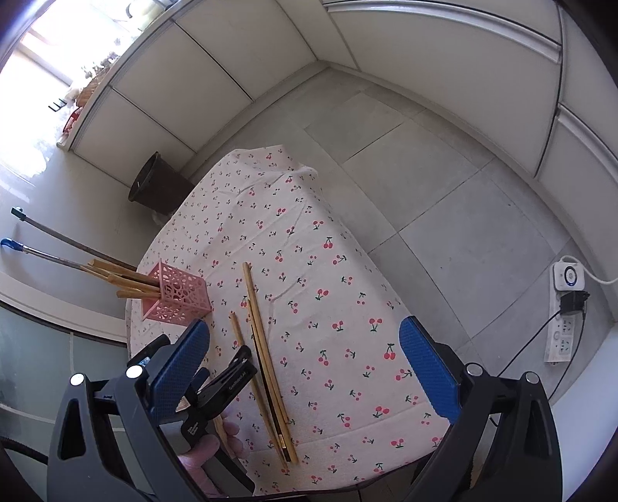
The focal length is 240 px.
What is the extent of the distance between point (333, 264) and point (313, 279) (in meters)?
0.03

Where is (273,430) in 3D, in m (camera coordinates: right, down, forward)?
(-0.041, 0.225, 0.244)

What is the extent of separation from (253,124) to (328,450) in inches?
50.96

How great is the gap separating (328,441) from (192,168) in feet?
4.42

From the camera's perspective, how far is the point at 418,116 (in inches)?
24.15

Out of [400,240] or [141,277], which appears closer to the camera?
[141,277]

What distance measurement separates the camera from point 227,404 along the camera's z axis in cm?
20.6

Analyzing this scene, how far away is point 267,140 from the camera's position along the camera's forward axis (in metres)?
0.95

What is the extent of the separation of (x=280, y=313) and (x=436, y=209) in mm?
441

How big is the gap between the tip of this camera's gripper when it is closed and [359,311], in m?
0.14

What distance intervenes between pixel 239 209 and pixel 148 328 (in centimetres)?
37.5

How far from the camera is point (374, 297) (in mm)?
254

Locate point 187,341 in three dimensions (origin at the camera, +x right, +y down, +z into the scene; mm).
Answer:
(-49, 36, 87)

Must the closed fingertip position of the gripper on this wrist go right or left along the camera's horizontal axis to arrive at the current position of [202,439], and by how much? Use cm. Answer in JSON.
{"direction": "left", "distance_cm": 9.9}

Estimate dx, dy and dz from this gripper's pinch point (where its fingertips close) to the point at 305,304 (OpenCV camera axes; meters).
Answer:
(0.000, 0.025, 0.163)

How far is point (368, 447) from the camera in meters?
0.19

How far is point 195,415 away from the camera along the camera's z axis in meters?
0.17

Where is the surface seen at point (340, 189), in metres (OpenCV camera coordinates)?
(0.101, -0.190, 0.663)

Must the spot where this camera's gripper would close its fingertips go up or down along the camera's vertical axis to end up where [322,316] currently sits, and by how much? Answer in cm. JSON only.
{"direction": "down", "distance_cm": 3.6}

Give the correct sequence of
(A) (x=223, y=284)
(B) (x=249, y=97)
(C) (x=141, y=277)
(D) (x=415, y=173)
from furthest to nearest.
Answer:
(B) (x=249, y=97), (D) (x=415, y=173), (A) (x=223, y=284), (C) (x=141, y=277)

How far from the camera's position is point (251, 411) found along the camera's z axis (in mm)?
271

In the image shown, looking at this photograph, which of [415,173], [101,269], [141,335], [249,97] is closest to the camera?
[101,269]

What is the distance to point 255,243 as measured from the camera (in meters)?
0.37

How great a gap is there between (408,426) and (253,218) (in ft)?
1.23

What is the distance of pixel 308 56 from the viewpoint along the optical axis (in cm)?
88.7

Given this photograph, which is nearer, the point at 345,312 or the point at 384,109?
the point at 345,312

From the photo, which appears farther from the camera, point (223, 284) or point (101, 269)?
point (223, 284)
